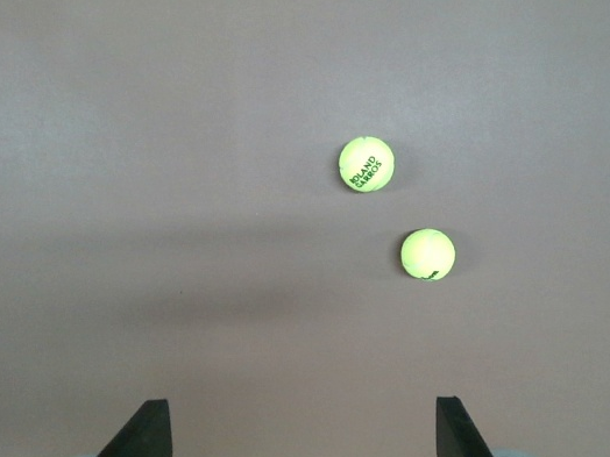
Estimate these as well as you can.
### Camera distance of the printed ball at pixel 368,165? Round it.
The z-distance from the camera to the printed ball at pixel 368,165 is 54 cm.

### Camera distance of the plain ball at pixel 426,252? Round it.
The z-distance from the camera to the plain ball at pixel 426,252 is 56 cm.

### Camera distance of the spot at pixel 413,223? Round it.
The z-distance from the camera to the spot at pixel 413,223 is 61 cm.

